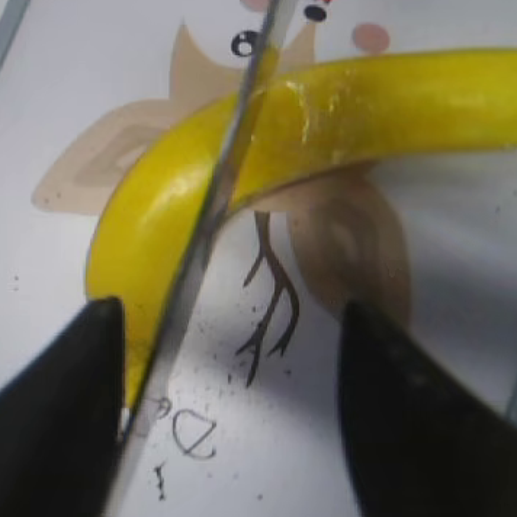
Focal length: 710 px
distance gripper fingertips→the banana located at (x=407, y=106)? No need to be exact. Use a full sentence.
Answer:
From the fingertips, the distance to the banana located at (x=407, y=106) comes to 116 mm.
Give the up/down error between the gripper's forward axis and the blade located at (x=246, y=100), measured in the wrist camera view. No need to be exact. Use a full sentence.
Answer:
To line the gripper up with the blade located at (x=246, y=100) in its own frame, it must move 13 mm up.
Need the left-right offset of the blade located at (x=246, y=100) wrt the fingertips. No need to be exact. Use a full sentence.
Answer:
The left-right offset of the blade located at (x=246, y=100) with respect to the end effector is 5 mm right.
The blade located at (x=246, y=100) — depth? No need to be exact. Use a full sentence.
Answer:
The camera is separated from the blade located at (x=246, y=100) by 225 mm.
